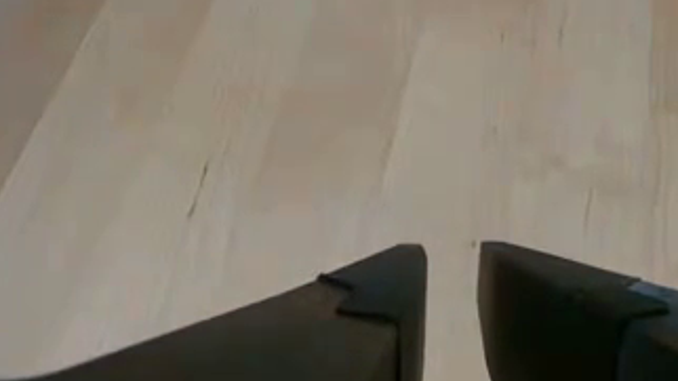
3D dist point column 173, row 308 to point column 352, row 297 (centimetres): 18.1
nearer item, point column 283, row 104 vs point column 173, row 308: point column 173, row 308
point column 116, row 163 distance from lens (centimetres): 27.7
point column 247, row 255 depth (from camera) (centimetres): 25.3
